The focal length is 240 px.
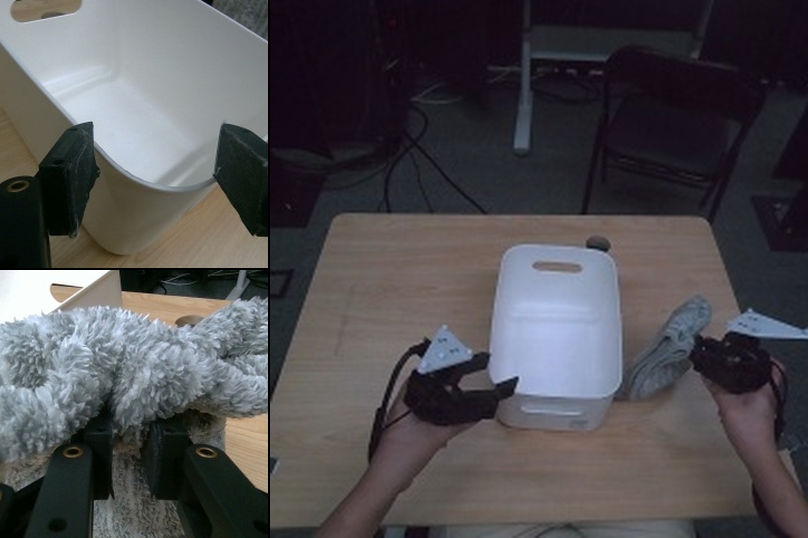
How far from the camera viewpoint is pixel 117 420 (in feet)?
0.262

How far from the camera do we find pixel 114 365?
2.96 inches

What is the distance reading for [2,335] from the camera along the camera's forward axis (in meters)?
0.070

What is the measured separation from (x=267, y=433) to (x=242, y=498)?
0.221 m

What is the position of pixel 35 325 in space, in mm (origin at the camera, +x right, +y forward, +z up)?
(-31, 74, 25)

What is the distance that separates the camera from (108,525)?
0.095 metres

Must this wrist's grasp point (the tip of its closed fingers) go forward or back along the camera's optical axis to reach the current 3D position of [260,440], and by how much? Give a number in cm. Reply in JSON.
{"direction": "forward", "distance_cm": 13.5}

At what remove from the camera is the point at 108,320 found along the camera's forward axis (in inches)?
3.15

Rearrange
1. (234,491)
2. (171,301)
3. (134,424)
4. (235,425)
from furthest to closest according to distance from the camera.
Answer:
(171,301)
(235,425)
(134,424)
(234,491)

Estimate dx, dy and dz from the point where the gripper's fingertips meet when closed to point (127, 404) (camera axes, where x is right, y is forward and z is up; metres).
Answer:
(0.004, -0.036, 0.006)

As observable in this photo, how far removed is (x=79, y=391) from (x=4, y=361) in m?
0.025

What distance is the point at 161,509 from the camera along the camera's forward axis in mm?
95

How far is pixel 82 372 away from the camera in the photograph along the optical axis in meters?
0.071

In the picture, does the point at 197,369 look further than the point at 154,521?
No

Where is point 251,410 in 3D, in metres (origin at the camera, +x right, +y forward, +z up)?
(0.038, 0.084, -0.002)

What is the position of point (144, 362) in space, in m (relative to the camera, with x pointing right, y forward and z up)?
(0.003, 0.075, 0.013)

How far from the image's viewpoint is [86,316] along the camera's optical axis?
79 millimetres

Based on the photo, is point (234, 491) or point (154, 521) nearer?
point (234, 491)

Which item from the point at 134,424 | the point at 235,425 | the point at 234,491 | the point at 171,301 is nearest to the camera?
the point at 234,491

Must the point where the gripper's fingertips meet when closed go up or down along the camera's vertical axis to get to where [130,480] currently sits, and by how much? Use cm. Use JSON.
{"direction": "down", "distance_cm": 2.3}

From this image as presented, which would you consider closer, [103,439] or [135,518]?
[103,439]

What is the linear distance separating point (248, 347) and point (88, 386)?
0.056 meters

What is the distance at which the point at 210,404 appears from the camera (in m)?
0.083

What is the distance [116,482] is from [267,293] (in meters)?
1.877

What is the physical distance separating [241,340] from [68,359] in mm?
58

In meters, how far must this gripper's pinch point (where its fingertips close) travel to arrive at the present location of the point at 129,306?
0.400

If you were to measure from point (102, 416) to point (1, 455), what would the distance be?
0.108ft
